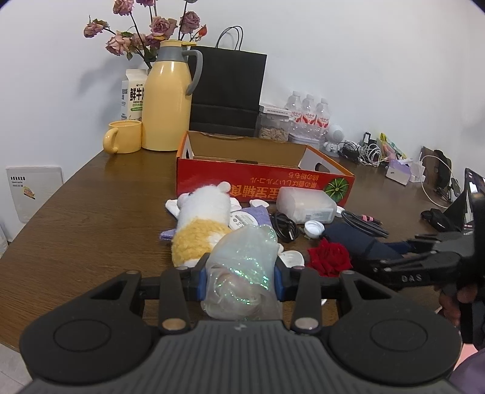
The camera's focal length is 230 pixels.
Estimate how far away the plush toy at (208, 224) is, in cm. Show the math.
Real size: about 5.0 cm
Endpoints: (177, 224), (228, 224)
Size in pixels = 228 - 177 = 51 px
Distance = focal length * real size / size in pixels = 230 * 5.0 / 51 = 22.5 cm
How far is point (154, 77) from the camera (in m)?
0.489
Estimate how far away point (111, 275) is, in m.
0.201
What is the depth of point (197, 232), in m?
0.196
